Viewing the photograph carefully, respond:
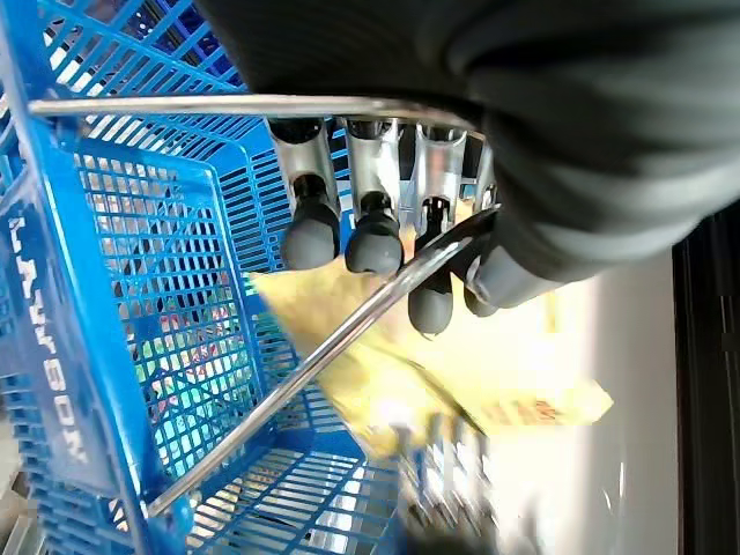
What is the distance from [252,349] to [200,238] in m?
0.138

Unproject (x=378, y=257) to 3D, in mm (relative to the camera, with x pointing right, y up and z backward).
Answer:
(0, 14, -119)

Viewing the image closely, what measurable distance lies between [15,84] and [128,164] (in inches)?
7.18

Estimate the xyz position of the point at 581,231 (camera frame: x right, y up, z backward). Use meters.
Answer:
(0.036, 0.012, -0.064)

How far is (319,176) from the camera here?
0.403ft

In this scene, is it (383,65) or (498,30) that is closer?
(498,30)

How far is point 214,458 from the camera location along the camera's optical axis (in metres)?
0.163

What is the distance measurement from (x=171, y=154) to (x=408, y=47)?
1.273 feet

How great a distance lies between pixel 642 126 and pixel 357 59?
49 millimetres

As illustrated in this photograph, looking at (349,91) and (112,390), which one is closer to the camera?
(349,91)

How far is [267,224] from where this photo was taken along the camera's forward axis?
1.379 feet

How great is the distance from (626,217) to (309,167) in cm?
9.3

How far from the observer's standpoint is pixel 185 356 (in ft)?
1.184

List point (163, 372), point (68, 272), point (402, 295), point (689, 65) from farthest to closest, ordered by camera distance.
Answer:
1. point (163, 372)
2. point (68, 272)
3. point (402, 295)
4. point (689, 65)

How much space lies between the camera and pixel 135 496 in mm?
176

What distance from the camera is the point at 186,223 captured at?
384 mm

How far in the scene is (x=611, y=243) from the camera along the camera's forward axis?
0.210 feet

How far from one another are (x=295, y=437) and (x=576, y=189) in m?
0.445

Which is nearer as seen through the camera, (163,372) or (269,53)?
(269,53)

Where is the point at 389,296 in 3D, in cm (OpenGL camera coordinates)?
(0.3, 0.1, -11.2)

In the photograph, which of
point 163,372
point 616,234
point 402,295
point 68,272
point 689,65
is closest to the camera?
point 689,65

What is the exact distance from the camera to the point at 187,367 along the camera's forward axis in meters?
0.361

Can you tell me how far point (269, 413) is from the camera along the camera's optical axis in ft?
0.492
